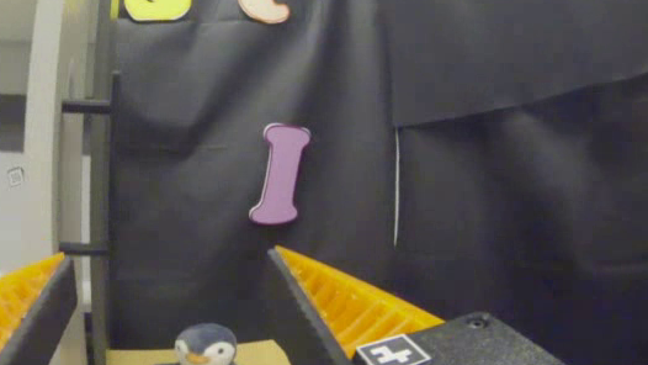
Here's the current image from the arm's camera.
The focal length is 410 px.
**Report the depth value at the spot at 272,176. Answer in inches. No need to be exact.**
It's about 41 in away.

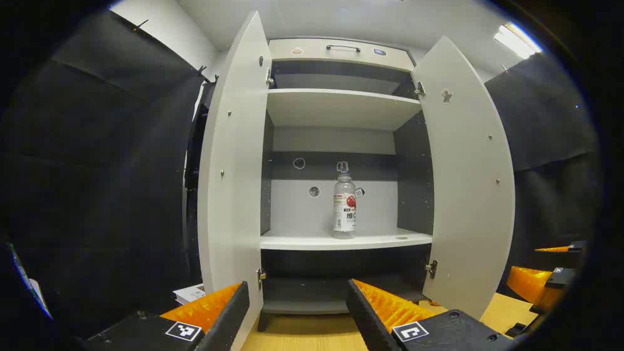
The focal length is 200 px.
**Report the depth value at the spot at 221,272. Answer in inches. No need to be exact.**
It's about 8 in away.

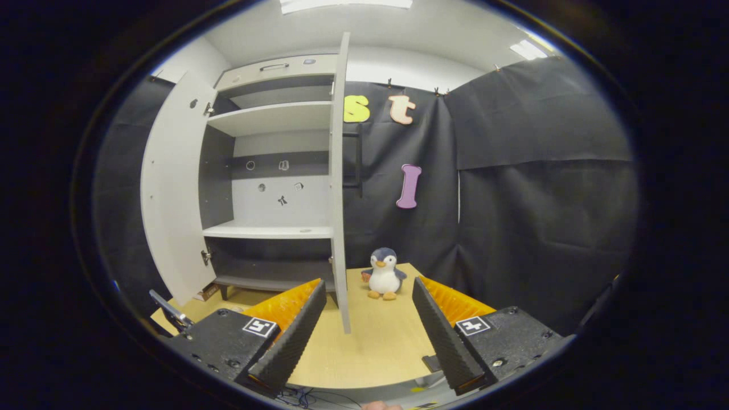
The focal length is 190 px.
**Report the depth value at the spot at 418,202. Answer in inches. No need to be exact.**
It's about 43 in away.

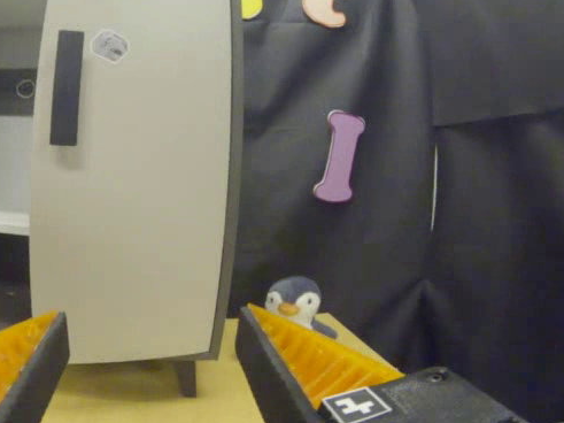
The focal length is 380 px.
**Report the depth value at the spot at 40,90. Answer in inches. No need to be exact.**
It's about 14 in away.

